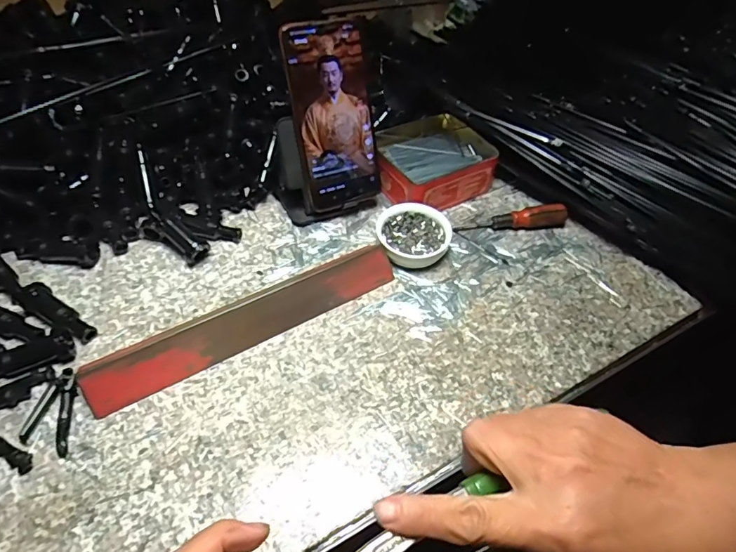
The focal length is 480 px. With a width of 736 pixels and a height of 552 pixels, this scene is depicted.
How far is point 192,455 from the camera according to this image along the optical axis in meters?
0.34

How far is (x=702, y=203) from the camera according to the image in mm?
432

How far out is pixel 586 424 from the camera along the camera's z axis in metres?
0.23

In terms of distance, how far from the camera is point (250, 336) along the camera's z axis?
1.321 ft

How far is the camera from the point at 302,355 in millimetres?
398

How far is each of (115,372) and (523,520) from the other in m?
0.30

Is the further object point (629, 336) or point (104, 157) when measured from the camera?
point (104, 157)

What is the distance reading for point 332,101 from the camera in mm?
453

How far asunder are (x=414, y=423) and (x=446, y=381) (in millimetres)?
45

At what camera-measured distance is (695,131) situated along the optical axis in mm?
458

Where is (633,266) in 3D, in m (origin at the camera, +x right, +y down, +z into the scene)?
(0.275, -0.010, 0.484)

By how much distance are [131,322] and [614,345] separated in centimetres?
41.8

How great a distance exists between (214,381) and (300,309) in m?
0.09

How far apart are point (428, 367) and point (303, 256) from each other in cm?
16.5

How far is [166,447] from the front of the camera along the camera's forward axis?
1.133 ft

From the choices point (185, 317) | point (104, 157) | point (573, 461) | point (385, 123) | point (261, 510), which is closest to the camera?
point (573, 461)

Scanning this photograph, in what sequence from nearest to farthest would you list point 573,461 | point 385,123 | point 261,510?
point 573,461, point 261,510, point 385,123

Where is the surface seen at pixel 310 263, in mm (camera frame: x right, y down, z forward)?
(-55, -12, 466)

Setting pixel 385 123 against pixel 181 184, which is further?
pixel 385 123

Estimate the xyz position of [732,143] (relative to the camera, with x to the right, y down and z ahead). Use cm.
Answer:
(35.2, -12.8, 44.5)

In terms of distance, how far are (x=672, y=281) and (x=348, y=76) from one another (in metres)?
0.38

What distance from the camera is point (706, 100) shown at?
1.522ft

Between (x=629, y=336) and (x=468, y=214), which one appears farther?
(x=468, y=214)
